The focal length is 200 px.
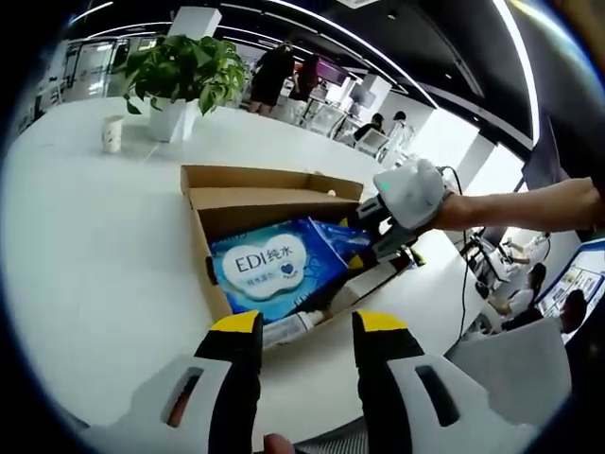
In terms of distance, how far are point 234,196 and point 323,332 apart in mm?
227

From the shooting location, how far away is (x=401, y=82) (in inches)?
177.13

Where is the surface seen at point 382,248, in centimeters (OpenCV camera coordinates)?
(10.1, 3.1, 26.6)

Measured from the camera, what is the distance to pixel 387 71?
421.1 cm

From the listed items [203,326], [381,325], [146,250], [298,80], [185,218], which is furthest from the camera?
[298,80]

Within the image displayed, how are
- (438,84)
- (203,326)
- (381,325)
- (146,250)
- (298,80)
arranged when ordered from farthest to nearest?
(438,84) → (298,80) → (146,250) → (203,326) → (381,325)

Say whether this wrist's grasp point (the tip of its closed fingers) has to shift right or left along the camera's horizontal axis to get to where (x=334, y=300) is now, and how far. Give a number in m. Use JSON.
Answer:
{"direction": "right", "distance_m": 0.035}

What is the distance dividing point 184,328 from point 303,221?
0.722 ft

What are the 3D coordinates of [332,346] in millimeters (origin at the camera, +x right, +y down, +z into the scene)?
(30, 161, 231)

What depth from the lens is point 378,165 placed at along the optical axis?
124.1 cm

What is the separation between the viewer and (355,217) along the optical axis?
312 millimetres

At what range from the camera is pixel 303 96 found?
247.4cm

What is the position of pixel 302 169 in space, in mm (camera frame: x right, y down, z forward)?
(-24, -172, 598)

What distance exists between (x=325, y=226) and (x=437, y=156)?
5579 millimetres

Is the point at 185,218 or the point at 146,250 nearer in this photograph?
the point at 146,250

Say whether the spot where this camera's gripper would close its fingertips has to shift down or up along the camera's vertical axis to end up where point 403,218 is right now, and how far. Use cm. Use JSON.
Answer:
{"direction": "up", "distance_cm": 6.0}

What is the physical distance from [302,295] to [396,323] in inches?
6.69

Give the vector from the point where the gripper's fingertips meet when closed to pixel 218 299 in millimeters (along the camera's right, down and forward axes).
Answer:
(-76, 13, 28)

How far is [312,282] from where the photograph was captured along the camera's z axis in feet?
0.846

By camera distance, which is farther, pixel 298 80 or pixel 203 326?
pixel 298 80

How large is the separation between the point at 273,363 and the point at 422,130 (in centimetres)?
625.0

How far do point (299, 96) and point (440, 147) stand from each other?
4.087 m

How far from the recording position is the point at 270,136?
72.8 centimetres

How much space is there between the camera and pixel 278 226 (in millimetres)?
283

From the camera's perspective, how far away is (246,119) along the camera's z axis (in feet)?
2.601

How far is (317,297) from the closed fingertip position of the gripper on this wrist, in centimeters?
13.7

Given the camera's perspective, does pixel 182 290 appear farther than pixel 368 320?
Yes
